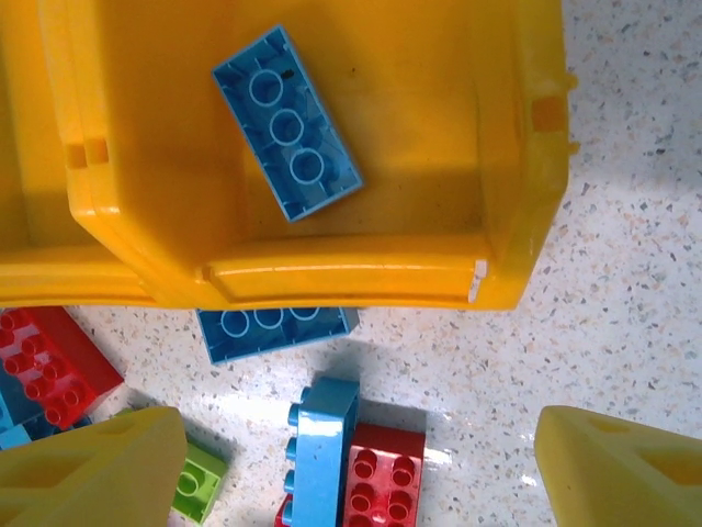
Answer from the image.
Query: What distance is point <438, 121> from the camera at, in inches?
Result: 6.6 inches
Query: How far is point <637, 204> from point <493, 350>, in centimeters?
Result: 7.9 centimeters
